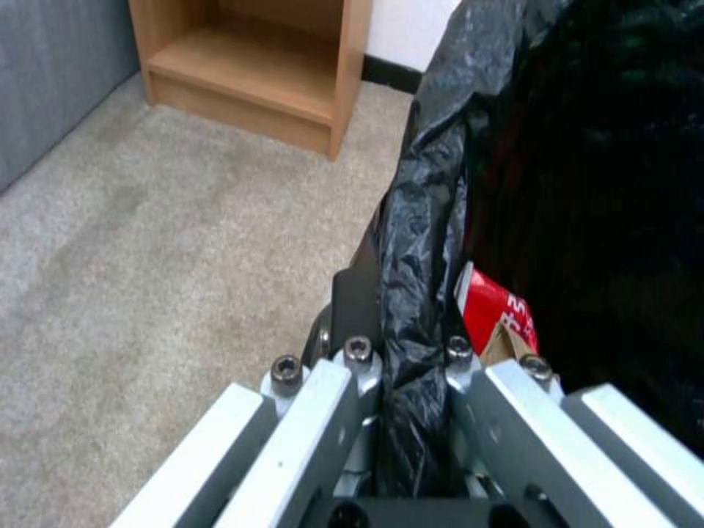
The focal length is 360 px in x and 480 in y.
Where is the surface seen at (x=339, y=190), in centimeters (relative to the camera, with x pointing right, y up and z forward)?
(-2.0, 10.2, 65.4)

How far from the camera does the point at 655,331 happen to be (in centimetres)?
21.3

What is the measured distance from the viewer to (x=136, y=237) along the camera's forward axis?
20.59 inches

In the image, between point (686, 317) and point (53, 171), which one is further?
point (53, 171)

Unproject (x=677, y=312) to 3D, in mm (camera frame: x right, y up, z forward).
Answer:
(187, -20, 203)

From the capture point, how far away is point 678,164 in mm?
183

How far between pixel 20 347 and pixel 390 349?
50.1 cm

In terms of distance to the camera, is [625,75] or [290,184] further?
[290,184]

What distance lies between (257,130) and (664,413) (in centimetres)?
67.5

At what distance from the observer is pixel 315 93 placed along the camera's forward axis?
0.70 m

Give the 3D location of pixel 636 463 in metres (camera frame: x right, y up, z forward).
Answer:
(0.053, -0.028, 0.066)

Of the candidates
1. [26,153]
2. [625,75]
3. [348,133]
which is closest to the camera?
[625,75]

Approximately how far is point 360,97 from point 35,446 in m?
0.76

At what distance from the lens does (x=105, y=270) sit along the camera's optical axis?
48.3 centimetres

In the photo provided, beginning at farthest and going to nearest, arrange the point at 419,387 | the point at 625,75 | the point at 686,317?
the point at 686,317 > the point at 625,75 > the point at 419,387

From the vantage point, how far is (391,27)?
857 mm

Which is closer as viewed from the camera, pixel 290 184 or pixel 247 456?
pixel 247 456

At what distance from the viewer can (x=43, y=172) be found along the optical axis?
1.857 ft

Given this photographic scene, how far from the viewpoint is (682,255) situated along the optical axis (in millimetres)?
197

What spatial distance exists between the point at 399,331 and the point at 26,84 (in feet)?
2.29

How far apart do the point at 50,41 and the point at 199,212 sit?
12.09 inches

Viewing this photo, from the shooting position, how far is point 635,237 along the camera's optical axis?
21.1 cm

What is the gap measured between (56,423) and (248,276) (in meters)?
0.24
